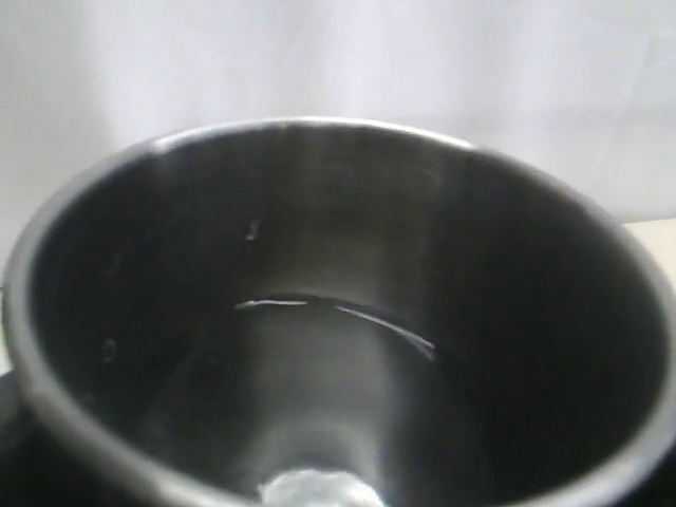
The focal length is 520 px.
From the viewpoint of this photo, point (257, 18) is 0.347 m away.
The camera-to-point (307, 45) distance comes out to 0.365 m.
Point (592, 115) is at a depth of 0.469 m.
